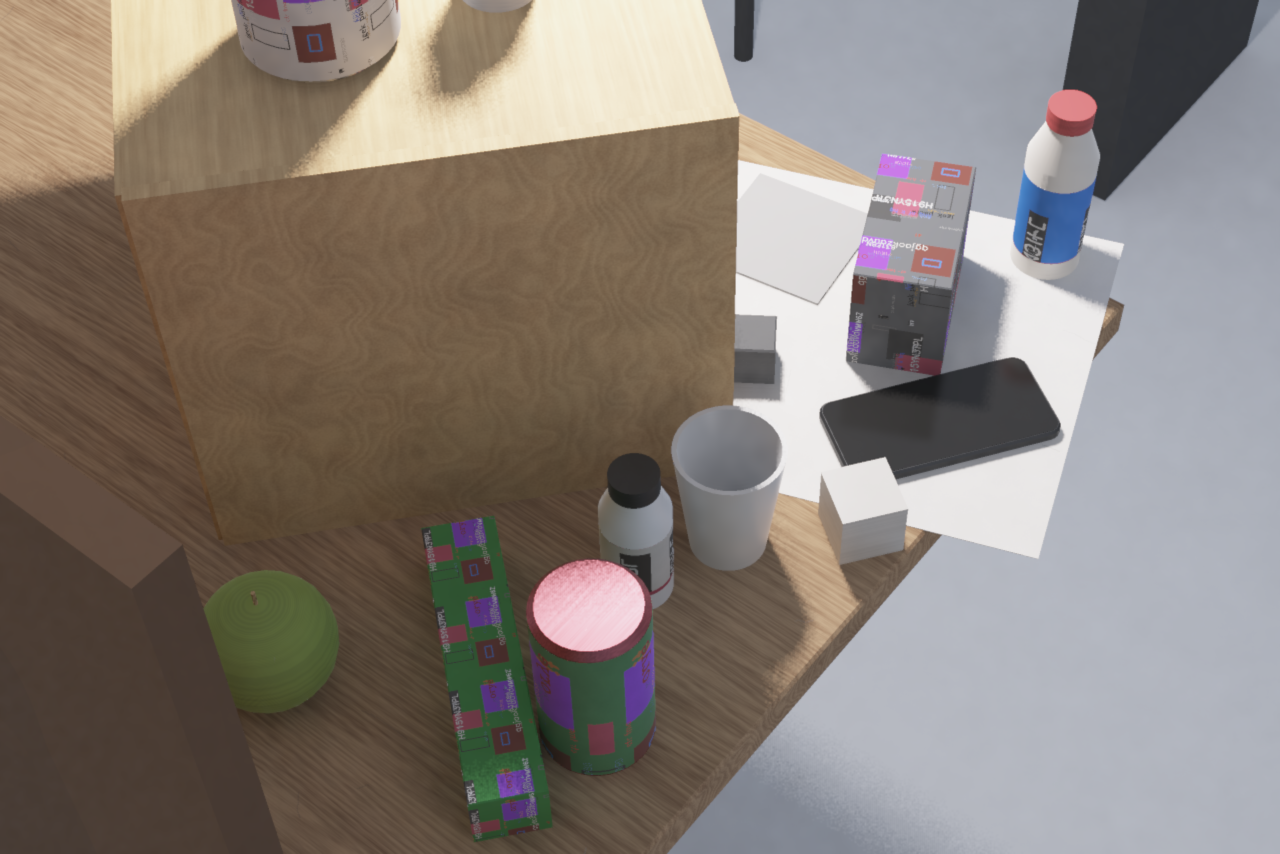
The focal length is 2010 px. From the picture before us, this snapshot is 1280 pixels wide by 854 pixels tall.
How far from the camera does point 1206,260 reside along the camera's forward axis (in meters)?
2.627

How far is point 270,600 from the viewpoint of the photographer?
1.113m

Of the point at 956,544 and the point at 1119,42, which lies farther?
the point at 1119,42

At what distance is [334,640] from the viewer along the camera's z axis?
113.2 centimetres

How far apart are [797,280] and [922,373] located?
114 millimetres

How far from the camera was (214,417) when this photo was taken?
44.94 inches

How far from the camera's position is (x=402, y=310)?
3.621 ft

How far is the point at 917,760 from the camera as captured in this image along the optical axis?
7.072ft

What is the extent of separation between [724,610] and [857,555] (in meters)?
0.088

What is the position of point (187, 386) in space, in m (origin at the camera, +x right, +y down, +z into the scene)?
(-0.252, -0.023, 1.119)

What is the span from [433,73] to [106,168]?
0.473 metres

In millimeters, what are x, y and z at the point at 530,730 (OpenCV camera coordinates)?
(-60, 165, 1094)

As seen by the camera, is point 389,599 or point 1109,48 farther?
point 1109,48

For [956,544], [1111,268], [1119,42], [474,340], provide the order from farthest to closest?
[1119,42] > [956,544] > [1111,268] > [474,340]

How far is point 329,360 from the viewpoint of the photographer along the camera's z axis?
1.123 m

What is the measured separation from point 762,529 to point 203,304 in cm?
34.8

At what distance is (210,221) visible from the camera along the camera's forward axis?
3.379 feet

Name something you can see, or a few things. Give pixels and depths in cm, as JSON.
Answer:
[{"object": "tile", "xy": [794, 238], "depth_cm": 138.8}, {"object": "box", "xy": [486, 680], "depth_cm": 111.5}]
